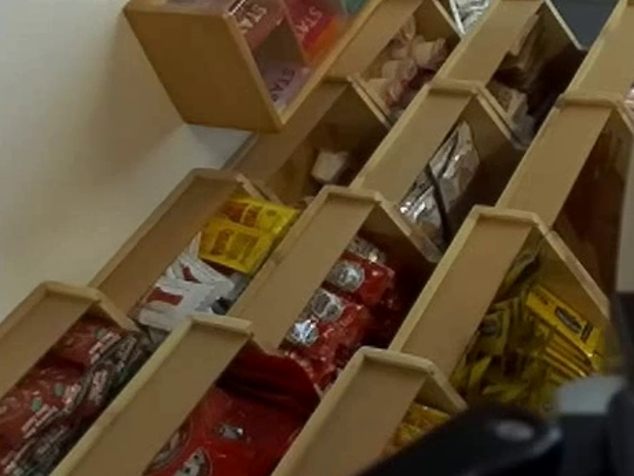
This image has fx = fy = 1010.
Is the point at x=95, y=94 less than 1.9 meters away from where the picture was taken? yes
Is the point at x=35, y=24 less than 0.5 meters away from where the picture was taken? no
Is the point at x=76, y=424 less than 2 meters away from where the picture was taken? yes
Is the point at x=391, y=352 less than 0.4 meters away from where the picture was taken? no
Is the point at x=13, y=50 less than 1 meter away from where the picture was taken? yes
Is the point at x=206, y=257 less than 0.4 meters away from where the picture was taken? no
